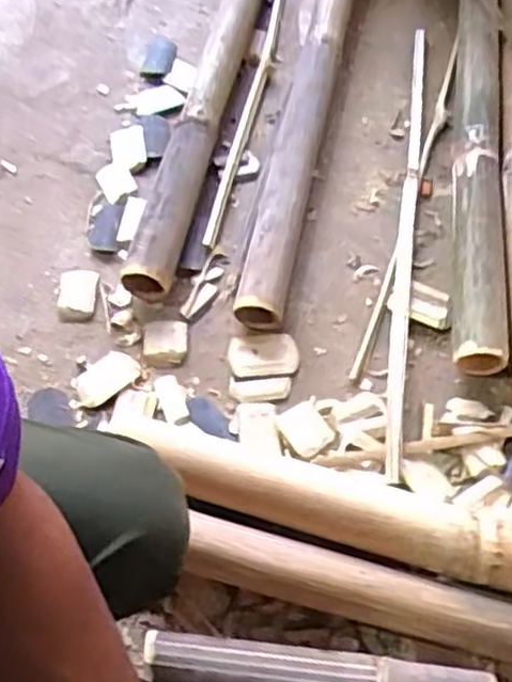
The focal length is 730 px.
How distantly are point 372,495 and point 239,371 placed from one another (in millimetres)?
184

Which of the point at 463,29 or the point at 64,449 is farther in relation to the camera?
the point at 463,29

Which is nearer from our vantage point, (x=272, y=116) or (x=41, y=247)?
(x=41, y=247)

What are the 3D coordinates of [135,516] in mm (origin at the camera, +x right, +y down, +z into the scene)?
(-71, 103, 429)

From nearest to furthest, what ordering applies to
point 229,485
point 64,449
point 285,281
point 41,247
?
1. point 64,449
2. point 229,485
3. point 285,281
4. point 41,247

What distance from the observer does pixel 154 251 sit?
2.394 ft

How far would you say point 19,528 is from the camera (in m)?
0.36

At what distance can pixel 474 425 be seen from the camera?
2.281 feet

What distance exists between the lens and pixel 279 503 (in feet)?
1.97

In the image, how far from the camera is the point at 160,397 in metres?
0.71

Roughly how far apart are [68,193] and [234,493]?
0.41m

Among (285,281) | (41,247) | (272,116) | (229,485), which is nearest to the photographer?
(229,485)

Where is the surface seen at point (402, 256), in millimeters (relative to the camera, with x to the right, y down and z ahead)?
(156, -91, 786)

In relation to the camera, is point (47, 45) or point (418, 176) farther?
point (47, 45)

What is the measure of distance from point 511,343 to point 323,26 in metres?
0.45

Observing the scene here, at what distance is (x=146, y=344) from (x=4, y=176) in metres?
0.28

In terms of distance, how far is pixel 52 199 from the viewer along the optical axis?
81.6 cm

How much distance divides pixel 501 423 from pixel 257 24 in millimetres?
626

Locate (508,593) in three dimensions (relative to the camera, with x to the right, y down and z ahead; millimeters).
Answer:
(200, 201, 596)

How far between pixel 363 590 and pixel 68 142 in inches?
23.31

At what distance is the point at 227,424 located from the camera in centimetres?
69.7

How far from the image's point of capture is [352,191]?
83.0 centimetres

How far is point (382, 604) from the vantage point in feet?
1.91
